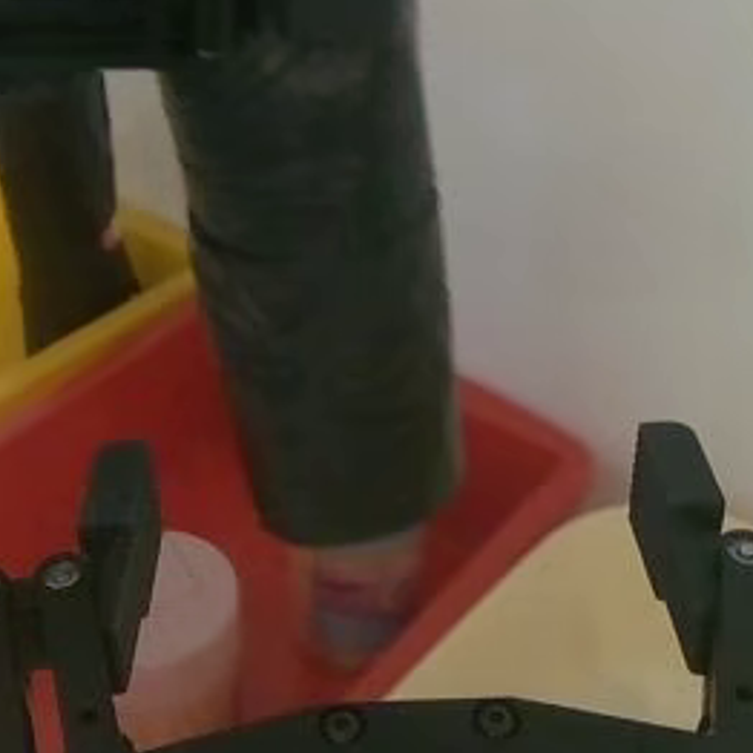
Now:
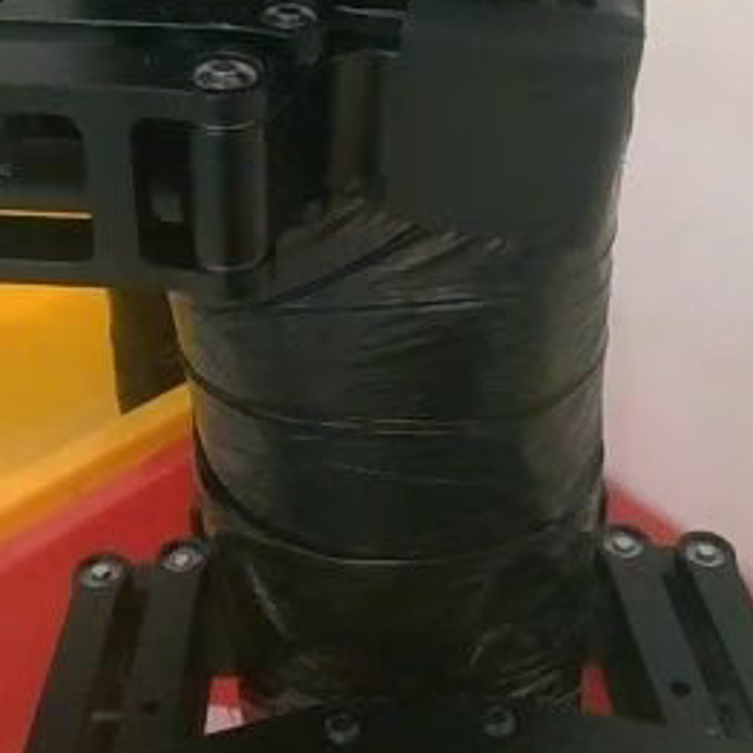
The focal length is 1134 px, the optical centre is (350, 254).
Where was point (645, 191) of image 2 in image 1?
[437, 117]
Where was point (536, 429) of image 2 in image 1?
[367, 154]
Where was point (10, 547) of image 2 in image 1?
out of view
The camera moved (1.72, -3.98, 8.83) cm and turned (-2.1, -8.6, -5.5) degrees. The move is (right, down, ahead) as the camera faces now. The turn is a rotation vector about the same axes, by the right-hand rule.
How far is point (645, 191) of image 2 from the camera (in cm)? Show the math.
Match in image 1: (437, 117)
Lens distortion: small
Without the rotation = (437, 117) rotated by (2.1, 8.6, 5.5) degrees = (627, 88)
Parallax in y = 88 - 191 = -103 px
Pixels from centre = 88 - 254 = -166 px
Depth = (focal length · move down - pixels from centre · move ahead) / parallax = (1134 · (-3.98) - (-166) · 8.83) / (-103) = (-4513.32 - (-1465.78)) / (-103) = -3047.54 / (-103) = 29.6 cm
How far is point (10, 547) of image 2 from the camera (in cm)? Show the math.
Match in image 1: out of view, so can't triangulate
Depth by eye ≈ 32.0 cm
